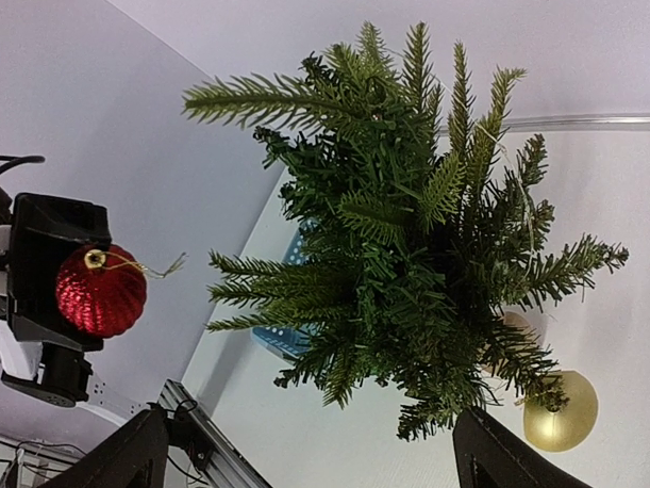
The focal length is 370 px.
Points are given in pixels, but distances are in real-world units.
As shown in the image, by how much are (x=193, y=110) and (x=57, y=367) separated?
1.765 ft

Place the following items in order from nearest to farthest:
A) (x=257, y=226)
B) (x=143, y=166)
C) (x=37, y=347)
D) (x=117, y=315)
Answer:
(x=117, y=315) < (x=37, y=347) < (x=143, y=166) < (x=257, y=226)

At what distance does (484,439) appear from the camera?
7.6cm

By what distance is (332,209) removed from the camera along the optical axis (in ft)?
0.60

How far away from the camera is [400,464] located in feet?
1.37

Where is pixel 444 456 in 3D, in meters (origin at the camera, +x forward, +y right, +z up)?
(0.388, 0.151, -0.264)

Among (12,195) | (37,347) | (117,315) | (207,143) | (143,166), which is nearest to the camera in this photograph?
(117,315)

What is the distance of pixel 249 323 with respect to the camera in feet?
0.69

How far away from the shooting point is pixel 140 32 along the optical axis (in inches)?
28.24

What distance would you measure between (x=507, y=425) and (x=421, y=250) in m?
0.32

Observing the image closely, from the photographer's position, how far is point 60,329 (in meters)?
0.17

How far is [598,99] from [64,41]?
1058mm

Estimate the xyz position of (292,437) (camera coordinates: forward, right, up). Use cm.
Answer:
(55.8, -5.4, -32.6)

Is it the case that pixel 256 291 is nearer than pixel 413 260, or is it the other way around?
pixel 413 260

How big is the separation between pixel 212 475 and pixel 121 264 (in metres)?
0.64

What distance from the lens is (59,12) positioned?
57.1 cm

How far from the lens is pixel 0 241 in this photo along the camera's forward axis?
0.611 ft

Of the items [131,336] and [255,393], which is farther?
[131,336]

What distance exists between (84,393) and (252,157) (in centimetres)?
72.2

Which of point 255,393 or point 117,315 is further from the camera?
point 255,393

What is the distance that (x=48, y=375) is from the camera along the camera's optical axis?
1.359ft

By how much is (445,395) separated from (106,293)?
191 millimetres

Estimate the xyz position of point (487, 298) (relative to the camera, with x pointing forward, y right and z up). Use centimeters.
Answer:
(18.6, 8.9, -3.0)
